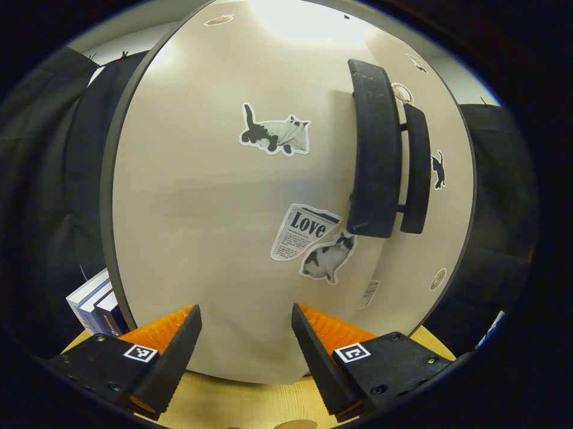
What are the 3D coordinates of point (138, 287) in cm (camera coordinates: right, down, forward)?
(-15.9, 9.4, 14.9)

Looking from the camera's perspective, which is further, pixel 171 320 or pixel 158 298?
pixel 158 298

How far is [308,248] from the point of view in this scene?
0.168 m

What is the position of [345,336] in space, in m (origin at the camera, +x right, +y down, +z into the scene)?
(0.041, 0.083, 0.090)

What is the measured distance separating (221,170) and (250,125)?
0.050 meters

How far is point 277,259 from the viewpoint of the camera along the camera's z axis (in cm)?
16.5

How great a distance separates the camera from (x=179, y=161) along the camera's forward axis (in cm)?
13.6

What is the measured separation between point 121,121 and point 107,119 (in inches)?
26.96

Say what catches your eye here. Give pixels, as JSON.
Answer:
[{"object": "wooden counter", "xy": [238, 405]}]

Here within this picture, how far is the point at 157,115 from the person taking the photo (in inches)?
4.83

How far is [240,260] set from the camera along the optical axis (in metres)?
0.161

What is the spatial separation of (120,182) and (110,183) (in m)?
0.016

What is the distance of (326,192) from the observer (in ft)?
0.523

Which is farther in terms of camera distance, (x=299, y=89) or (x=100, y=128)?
(x=100, y=128)

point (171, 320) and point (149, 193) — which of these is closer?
point (171, 320)

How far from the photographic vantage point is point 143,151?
12.7cm

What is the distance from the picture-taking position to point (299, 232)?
0.163m

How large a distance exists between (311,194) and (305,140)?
0.052 m
